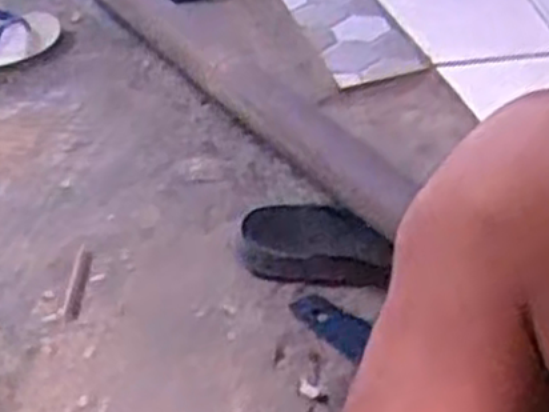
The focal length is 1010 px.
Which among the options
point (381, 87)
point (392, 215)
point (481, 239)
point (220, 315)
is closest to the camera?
point (481, 239)

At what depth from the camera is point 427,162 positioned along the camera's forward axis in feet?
3.80

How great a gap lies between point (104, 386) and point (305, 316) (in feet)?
0.66

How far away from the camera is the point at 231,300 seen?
3.179 ft

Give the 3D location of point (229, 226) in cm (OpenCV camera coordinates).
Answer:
(-4.8, 2.1, 108.2)

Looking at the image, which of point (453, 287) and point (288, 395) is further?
point (288, 395)

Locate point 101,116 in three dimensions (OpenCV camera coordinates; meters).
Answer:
(-0.214, -0.110, 1.231)

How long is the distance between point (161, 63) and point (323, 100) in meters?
0.22

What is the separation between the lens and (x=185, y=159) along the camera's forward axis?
3.877 ft

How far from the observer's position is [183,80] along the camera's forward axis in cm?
129.2

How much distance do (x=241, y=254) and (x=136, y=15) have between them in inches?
18.70

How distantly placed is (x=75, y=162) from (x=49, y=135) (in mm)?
68

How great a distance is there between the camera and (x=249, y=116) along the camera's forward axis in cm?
119.1

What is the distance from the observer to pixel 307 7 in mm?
1444

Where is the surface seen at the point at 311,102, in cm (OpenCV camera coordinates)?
(4.5, -13.0, 125.1)

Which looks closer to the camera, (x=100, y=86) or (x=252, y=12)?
(x=100, y=86)

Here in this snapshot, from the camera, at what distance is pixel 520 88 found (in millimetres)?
1302

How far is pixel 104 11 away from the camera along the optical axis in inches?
56.07

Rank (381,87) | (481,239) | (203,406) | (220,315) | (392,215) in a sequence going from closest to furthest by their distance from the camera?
1. (481,239)
2. (203,406)
3. (220,315)
4. (392,215)
5. (381,87)

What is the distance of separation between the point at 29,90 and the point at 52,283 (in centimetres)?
36.7

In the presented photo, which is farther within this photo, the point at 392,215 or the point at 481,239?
the point at 392,215

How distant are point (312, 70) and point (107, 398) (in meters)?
0.59

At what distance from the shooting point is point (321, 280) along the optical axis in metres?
0.99
